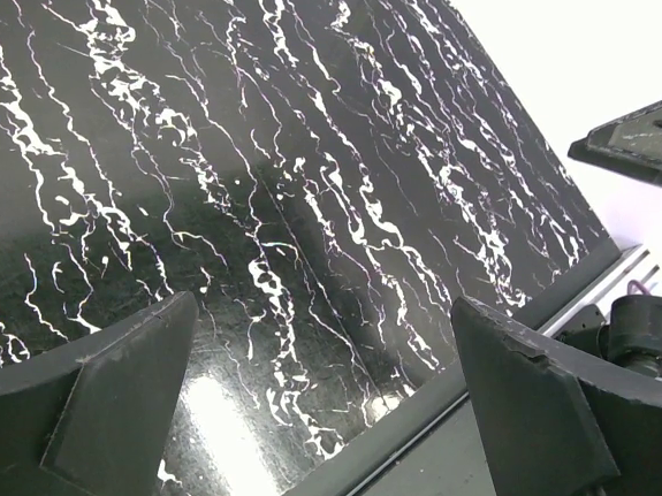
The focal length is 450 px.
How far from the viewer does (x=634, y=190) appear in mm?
740

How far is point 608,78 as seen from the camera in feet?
2.314

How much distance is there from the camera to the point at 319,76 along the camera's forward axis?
0.590 meters

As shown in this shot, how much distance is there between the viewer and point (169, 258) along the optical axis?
16.67 inches

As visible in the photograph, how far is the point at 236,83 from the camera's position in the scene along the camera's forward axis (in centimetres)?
52.9

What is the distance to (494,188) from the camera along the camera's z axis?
65.4cm

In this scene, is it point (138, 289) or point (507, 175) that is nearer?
point (138, 289)

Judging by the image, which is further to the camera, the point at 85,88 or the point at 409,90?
the point at 409,90

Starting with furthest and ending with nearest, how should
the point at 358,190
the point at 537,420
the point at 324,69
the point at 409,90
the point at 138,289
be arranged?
the point at 409,90, the point at 324,69, the point at 358,190, the point at 138,289, the point at 537,420

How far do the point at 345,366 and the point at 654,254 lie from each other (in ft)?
2.051

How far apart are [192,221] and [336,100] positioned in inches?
10.31

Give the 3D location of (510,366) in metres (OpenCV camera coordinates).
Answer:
(0.041, 0.027, 0.103)

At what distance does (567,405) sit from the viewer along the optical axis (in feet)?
0.259

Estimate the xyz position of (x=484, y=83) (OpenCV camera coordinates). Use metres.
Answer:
(0.253, -0.273, 0.740)

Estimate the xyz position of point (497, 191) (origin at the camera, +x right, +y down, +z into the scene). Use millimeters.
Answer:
(244, -83, 655)

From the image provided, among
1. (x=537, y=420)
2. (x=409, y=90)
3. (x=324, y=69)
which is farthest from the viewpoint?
(x=409, y=90)

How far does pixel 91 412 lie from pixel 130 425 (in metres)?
0.019

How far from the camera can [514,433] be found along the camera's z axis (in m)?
0.101

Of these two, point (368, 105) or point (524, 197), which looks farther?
point (524, 197)

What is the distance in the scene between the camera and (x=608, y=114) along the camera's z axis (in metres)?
0.725

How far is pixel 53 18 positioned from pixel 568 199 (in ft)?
2.416

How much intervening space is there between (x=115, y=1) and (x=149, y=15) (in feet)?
0.119

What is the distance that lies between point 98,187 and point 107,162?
0.028 m
